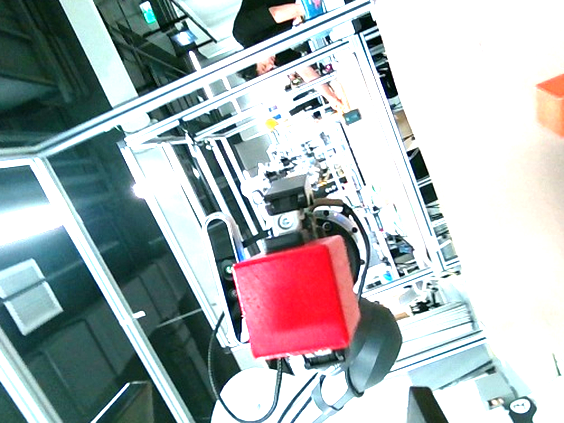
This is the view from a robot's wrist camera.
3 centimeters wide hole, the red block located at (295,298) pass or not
No
